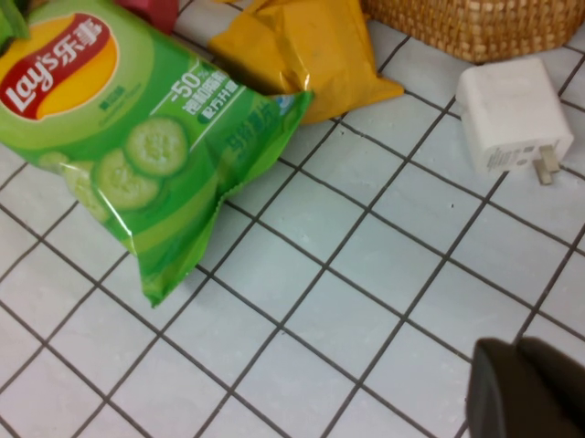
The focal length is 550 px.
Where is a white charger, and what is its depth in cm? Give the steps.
Location: (513, 118)
Edges: (501, 62), (527, 166)
Apparent span = √((527 − 501)² + (166 − 62)²) = 107 px
Actual span ≈ 5.8 cm
Depth = focal length × actual span ÷ apparent span = 550 × 5.8 ÷ 107 = 29.8 cm
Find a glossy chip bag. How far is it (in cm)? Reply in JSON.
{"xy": [151, 136], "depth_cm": 27.8}
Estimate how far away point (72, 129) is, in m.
0.284
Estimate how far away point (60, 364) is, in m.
0.289
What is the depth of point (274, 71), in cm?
32.7
